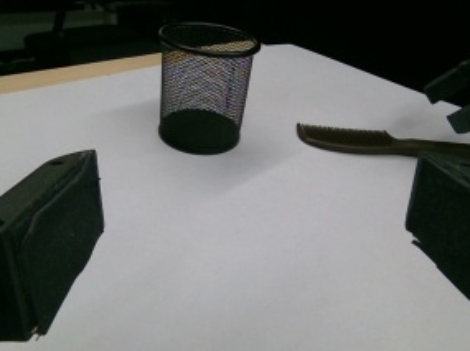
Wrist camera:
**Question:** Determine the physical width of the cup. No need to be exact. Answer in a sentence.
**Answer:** Edge to edge, the cup spans 75 mm.

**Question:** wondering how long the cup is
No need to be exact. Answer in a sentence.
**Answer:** The longest measurement of the cup is around 129 mm.

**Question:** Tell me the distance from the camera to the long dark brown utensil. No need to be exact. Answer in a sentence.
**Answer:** Along the camera's viewing axis, the long dark brown utensil is 386 mm out.

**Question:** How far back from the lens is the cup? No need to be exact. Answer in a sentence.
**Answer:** The z-distance from the camera to the cup is 326 mm.

